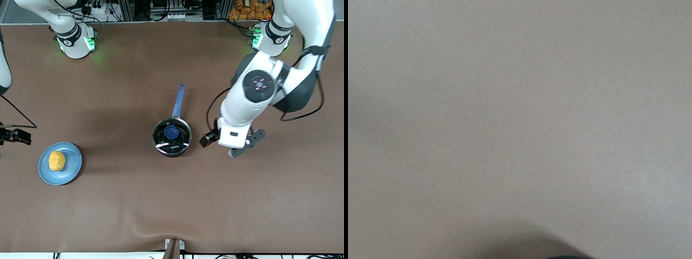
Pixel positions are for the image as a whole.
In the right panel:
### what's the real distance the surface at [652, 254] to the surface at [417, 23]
Straight line: 0.312 meters.

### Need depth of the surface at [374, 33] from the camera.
Its depth is about 0.393 meters.

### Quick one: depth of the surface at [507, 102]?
Estimated at 0.408 meters.

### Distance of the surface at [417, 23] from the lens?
The surface at [417, 23] sits about 0.396 meters away.

